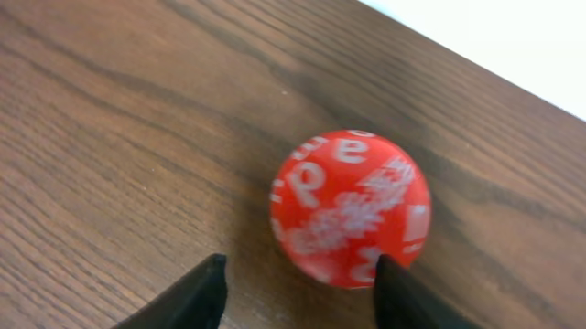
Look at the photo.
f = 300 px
Give me the range from the camera to point (323, 39).
It's 19.8 cm away.
Depth estimate for point (548, 77), please.
Close to 18.1 cm.
distance from camera to point (85, 84)?
Maybe 17.5 cm.
How far is point (561, 278) from where the picture was taken?
16.5 cm or so.
Work out how far point (275, 71) is from the camera's viewpoint.
Looks like 18.9 cm.
Distance of point (88, 170) from the lens?
Somewhere near 16.0 cm.
I'm wondering how far point (323, 39) is from point (85, 84).
Straight line: 15.0 cm.
How far is point (524, 19) from me, looking through this camera?
About 16.3 cm.
